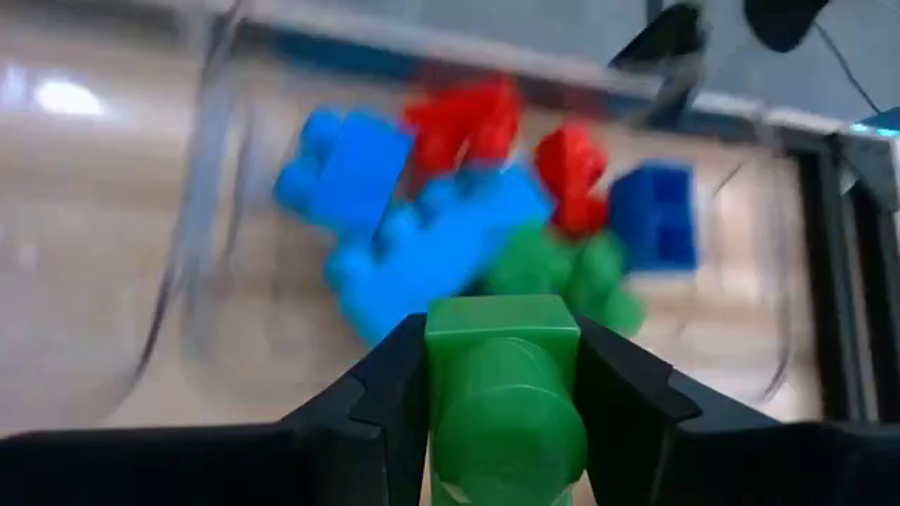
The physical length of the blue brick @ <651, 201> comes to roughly 65 millimetres.
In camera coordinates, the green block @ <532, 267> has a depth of 235 millimetres.
